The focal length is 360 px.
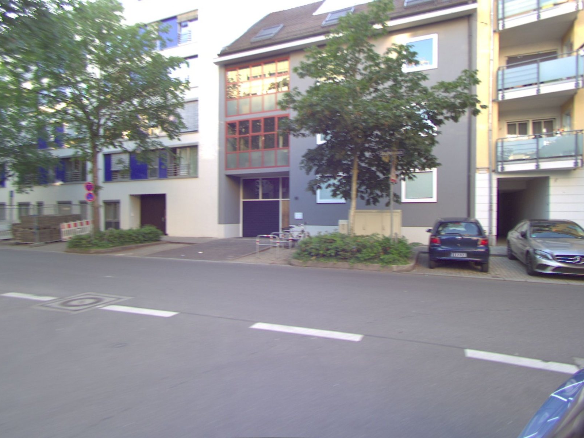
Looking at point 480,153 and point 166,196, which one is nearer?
point 480,153

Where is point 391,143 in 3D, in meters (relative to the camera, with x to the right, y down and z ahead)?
(3.27, -2.42, 12.20)

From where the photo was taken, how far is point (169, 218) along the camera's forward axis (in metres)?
22.1

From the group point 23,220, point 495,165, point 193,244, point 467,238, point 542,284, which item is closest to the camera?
point 542,284

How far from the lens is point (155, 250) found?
15.9 m

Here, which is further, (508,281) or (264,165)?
(264,165)

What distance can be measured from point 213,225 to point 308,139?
725 cm

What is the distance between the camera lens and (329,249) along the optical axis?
11.7m

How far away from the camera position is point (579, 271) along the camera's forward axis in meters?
9.47

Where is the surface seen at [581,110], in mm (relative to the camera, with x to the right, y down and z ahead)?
(11250, -4053, 14712)

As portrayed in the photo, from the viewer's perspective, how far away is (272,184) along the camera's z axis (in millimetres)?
26847

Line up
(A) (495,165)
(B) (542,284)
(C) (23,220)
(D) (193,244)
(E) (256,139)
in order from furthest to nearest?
1. (E) (256,139)
2. (C) (23,220)
3. (D) (193,244)
4. (A) (495,165)
5. (B) (542,284)

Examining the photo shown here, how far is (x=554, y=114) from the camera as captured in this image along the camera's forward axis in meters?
16.4

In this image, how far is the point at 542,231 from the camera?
12.7 meters

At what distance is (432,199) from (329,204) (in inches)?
187

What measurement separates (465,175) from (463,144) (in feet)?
4.17

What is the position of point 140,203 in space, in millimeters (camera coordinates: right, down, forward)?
(-10361, -1046, 24218)

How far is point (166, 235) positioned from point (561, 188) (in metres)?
19.7

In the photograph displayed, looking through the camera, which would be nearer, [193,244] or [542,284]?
[542,284]

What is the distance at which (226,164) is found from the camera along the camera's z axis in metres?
20.6

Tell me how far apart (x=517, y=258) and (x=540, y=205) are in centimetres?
567

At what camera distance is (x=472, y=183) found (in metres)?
15.9

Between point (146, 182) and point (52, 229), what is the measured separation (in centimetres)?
591
